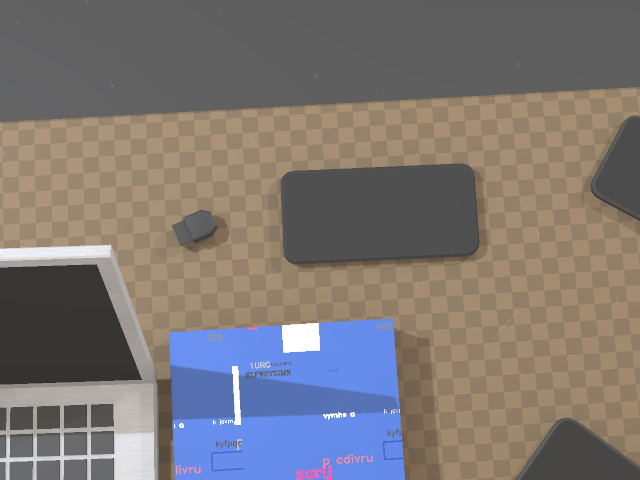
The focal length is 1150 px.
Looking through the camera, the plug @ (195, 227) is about 33.1 in away.
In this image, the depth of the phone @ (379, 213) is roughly 33.4 in.
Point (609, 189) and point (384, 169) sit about 6.6 in from each other.
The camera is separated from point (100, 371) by 31.4 in.
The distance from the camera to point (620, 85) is 68.6 in.
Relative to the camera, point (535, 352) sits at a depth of 33.1 in.
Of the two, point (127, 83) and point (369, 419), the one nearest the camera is point (369, 419).
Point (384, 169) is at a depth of 33.7 in.
